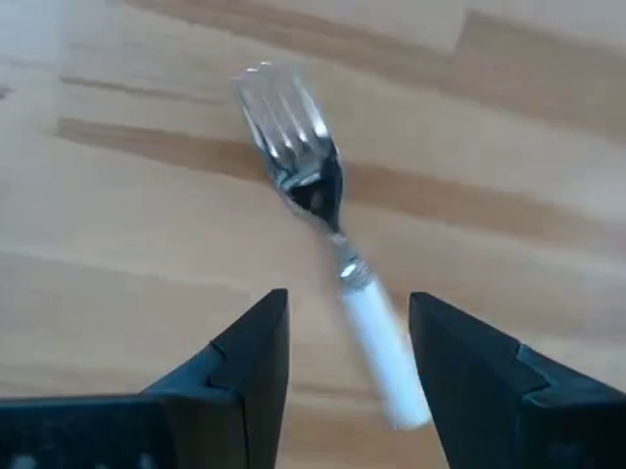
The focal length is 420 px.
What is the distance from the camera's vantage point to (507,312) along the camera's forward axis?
0.575ft

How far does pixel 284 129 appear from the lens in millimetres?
132

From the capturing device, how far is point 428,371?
91 mm

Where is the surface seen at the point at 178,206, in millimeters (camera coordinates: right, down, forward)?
(-45, -9, 143)

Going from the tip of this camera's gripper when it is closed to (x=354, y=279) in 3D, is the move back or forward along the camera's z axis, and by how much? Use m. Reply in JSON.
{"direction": "forward", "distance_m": 0.052}

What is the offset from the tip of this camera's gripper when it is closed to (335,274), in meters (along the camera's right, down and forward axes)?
(-0.004, -0.004, 0.051)

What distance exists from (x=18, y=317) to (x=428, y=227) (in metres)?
0.15

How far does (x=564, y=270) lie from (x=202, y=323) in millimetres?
146

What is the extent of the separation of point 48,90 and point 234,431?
118 millimetres

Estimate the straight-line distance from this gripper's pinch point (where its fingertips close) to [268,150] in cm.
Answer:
5.9

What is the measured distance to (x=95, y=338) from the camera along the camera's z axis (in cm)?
16.1

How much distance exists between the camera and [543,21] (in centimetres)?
12.8

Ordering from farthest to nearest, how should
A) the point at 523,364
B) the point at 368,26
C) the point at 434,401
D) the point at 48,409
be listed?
the point at 368,26 > the point at 434,401 > the point at 523,364 > the point at 48,409

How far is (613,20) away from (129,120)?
15.3 cm

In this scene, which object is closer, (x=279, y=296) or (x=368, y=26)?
(x=279, y=296)

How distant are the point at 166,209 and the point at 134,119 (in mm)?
30

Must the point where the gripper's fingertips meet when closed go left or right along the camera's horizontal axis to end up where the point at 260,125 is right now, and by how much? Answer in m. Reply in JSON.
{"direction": "left", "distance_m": 0.029}

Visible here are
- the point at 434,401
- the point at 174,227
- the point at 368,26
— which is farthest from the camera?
the point at 174,227

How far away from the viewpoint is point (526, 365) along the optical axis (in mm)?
66

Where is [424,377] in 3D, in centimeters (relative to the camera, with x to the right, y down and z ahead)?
(2.5, 3.2, 9.4)

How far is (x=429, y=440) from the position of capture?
0.20 m

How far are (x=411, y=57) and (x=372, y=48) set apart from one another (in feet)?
0.04

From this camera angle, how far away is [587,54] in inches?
5.26

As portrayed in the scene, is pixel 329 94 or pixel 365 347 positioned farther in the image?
pixel 365 347

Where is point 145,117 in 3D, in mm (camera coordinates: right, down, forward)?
(-51, -36, 130)

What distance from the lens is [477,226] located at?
157mm

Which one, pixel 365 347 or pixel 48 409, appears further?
pixel 365 347
